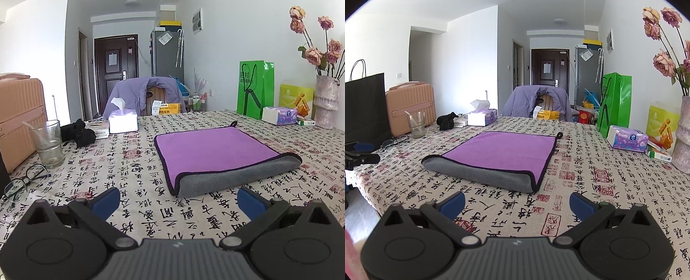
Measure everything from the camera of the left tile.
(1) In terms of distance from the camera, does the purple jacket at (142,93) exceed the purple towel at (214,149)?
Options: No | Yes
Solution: Yes
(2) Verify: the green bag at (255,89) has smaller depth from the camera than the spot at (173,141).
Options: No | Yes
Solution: No
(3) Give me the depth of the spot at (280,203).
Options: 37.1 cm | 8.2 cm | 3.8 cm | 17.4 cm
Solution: 8.2 cm
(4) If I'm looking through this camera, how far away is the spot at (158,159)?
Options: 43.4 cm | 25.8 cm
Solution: 43.4 cm
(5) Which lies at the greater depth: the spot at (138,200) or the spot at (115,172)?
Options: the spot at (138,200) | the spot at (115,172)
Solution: the spot at (115,172)
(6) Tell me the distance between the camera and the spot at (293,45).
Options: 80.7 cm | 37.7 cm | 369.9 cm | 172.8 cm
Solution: 80.7 cm
